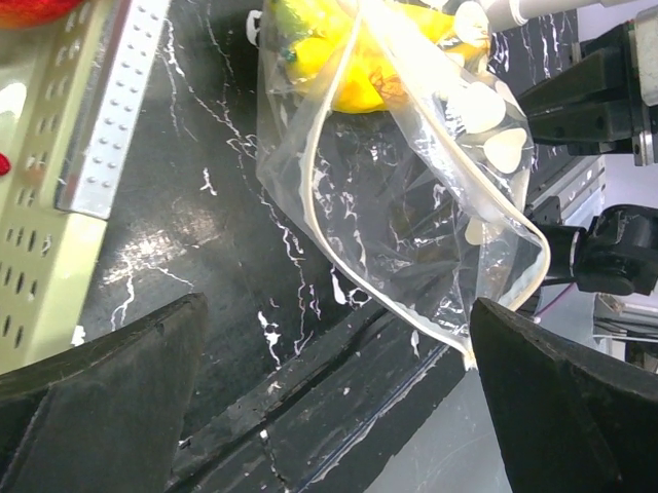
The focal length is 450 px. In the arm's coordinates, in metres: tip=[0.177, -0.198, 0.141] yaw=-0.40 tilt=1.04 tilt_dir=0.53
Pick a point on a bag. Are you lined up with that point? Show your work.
Bag: at (395, 177)
Going straight down, the gripper lands at: (169, 264)
Gap right in the image ≈ 0.190 m
Gap up in the image ≈ 0.054 m
Image right, in the arm's axes = (cos(yaw), sin(yaw)) = (cos(-0.40), sin(-0.40)) = (0.921, -0.389)
Image up, in the arm's axes = (-sin(yaw), cos(yaw)) = (0.389, 0.921)
Move = gap right × image right + gap up × image up = 0.190 × (0.921, -0.389) + 0.054 × (0.389, 0.921) = (0.196, -0.024) m
Target = tip + move = (0.177, -0.198) + (0.196, -0.024) = (0.373, -0.222) m
Distance to move = √(0.196² + (-0.024)²) = 0.197 m
Lined up (within 0.02 m)? 0.197 ≥ 0.02, so no
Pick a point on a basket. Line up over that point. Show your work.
Basket: at (32, 91)
Going straight down, the gripper lands at: (169, 264)
Gap right in the image ≈ -0.059 m
Gap up in the image ≈ 0.079 m
Image right, in the arm's axes = (cos(yaw), sin(yaw)) = (cos(-0.40), sin(-0.40)) = (0.921, -0.389)
Image up, in the arm's axes = (-sin(yaw), cos(yaw)) = (0.389, 0.921)
Move = gap right × image right + gap up × image up = -0.059 × (0.921, -0.389) + 0.079 × (0.389, 0.921) = (-0.024, 0.096) m
Target = tip + move = (0.177, -0.198) + (-0.024, 0.096) = (0.153, -0.102) m
Distance to move = √((-0.024)² + 0.096²) = 0.099 m
Already lined up (within 0.02 m)? 0.099 ≥ 0.02, so no
